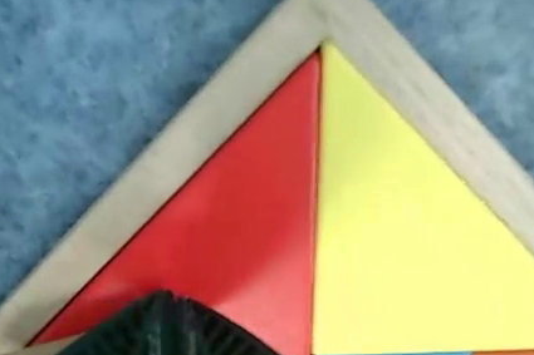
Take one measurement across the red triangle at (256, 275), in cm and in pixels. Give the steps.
Physical size ≈ 4.3 cm
Opposite edges: (175, 196), (310, 328)
Apparent size = √((310 − 175)² + (328 − 196)²) = 189 px
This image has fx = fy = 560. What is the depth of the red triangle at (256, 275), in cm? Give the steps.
Depth = focal length × physical size ÷ apparent size = 560 × 4.3 ÷ 189 = 12.7 cm
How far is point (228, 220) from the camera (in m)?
0.118
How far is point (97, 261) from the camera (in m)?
0.122
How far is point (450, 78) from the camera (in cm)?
11.7
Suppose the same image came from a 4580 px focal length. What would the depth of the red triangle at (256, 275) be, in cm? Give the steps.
Depth = focal length × physical size ÷ apparent size = 4580 × 4.3 ÷ 189 = 104.2 cm
